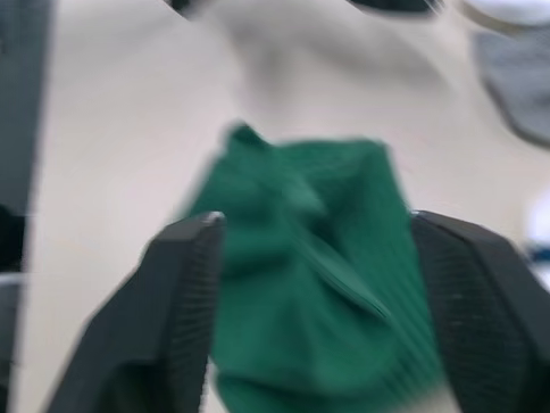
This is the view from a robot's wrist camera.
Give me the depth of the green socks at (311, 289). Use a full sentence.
The camera is separated from the green socks at (311, 289) by 6.0 inches.
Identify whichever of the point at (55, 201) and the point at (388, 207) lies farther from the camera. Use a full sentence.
As for the point at (55, 201) and the point at (388, 207), the farther away is the point at (55, 201).
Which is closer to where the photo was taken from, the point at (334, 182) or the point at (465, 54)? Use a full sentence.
Out of the point at (334, 182) and the point at (465, 54), closest to the camera is the point at (334, 182).
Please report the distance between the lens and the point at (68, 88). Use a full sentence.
The point at (68, 88) lies at roughly 10.1 inches from the camera.
